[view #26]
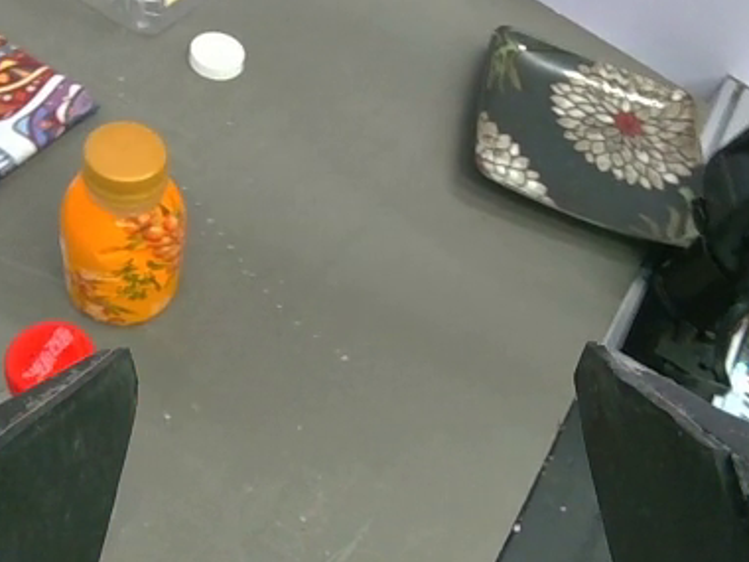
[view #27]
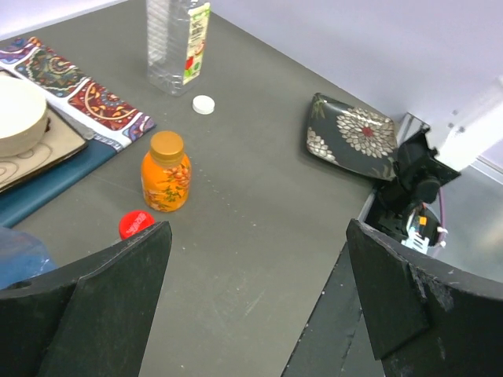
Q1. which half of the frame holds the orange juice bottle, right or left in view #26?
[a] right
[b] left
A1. [b] left

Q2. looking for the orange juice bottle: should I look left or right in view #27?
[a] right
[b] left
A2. [b] left

